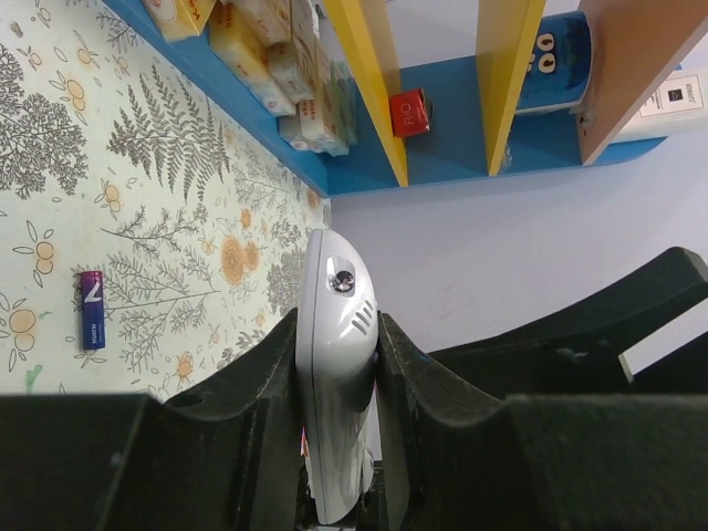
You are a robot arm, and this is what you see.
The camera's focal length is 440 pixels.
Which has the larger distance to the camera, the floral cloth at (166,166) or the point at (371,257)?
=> The point at (371,257) is further.
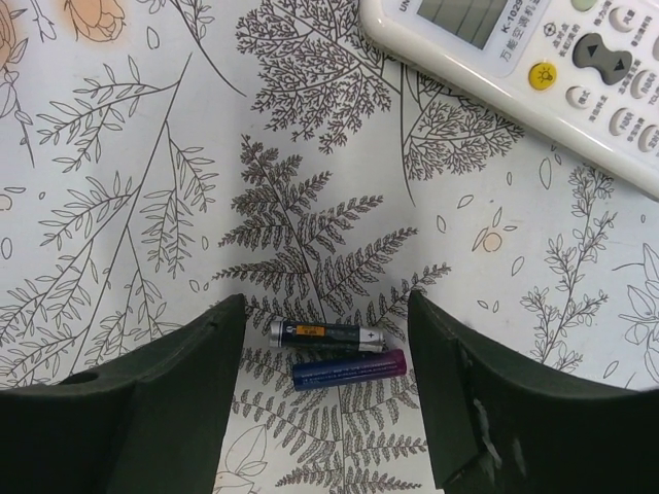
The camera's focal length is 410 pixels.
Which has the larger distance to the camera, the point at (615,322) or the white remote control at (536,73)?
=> The point at (615,322) is further.
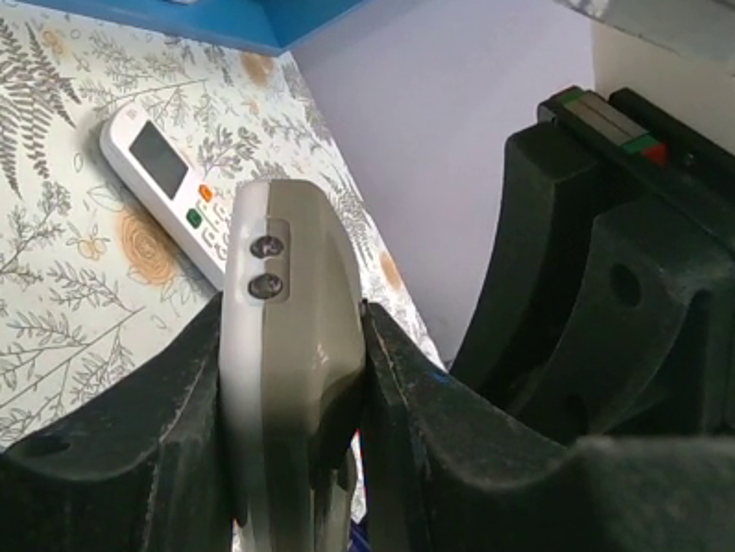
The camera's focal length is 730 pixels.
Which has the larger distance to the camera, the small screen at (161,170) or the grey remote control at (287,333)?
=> The small screen is further.
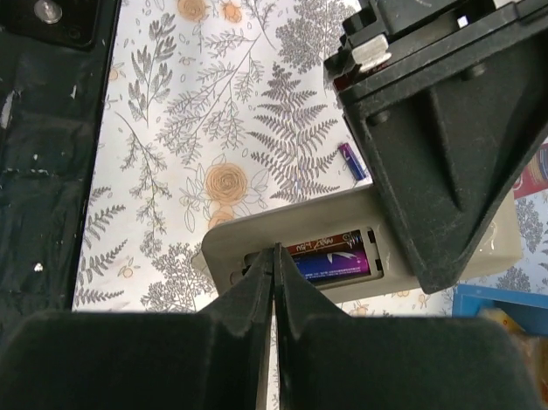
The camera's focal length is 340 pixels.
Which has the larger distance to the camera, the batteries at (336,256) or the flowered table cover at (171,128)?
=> The flowered table cover is further.
